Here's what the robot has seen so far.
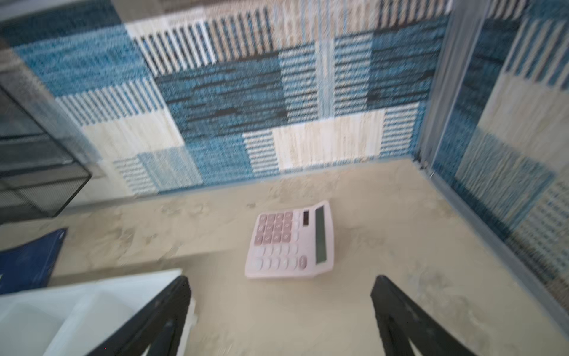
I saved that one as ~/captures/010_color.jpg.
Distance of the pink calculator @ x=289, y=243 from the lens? 12.8 inches
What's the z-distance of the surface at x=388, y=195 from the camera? 15.5 inches
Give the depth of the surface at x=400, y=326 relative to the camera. 2.9 inches
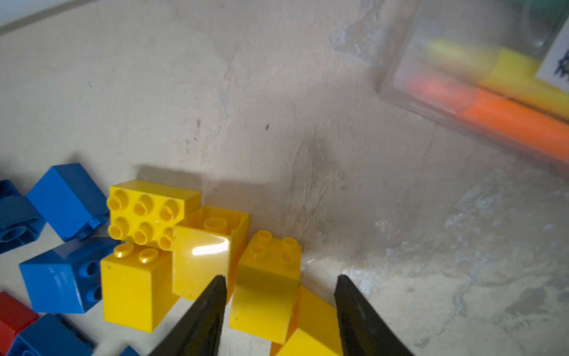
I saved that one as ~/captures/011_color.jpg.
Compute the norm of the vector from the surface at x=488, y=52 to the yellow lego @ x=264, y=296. 5.7 inches
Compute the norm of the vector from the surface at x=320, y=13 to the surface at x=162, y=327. 9.0 inches
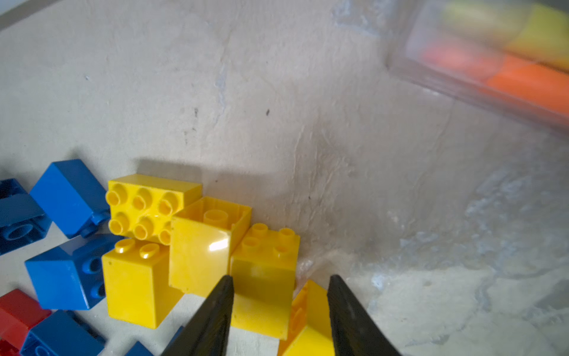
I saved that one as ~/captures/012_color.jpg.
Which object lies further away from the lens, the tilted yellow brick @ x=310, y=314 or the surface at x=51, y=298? the surface at x=51, y=298
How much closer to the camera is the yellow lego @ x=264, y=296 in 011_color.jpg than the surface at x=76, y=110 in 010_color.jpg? 12.7 inches
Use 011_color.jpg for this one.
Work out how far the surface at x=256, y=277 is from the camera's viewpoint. 3.8 inches
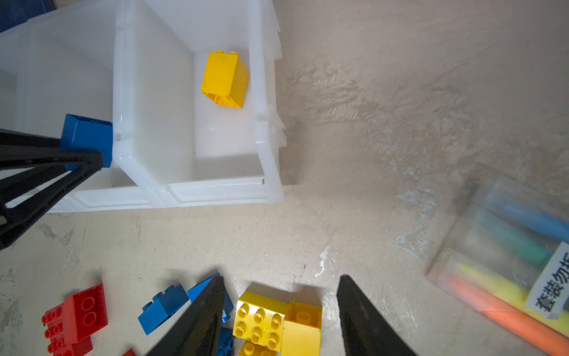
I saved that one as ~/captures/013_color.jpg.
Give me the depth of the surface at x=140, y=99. 6.6 inches
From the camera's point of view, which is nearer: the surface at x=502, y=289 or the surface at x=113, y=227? the surface at x=502, y=289
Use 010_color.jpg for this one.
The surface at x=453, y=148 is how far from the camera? 16.0 inches
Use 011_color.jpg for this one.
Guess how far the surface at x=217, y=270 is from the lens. 4.2 inches
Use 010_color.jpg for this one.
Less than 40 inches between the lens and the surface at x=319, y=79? yes
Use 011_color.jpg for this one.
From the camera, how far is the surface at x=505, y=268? 4.5 inches
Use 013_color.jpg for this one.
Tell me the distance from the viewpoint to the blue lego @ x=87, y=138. 6.7 inches
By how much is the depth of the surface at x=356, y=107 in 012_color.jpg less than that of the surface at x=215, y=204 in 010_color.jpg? 13.9 inches
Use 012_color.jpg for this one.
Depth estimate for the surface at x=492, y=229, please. 4.1 inches
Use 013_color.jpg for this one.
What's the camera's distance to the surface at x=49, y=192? 6.1 inches
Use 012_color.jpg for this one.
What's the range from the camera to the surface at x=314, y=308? 4.2 inches
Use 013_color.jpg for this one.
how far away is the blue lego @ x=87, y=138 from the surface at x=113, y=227 5.5 inches
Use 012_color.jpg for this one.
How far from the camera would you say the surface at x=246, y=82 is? 4.3 inches
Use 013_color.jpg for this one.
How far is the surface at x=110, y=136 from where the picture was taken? 6.8 inches
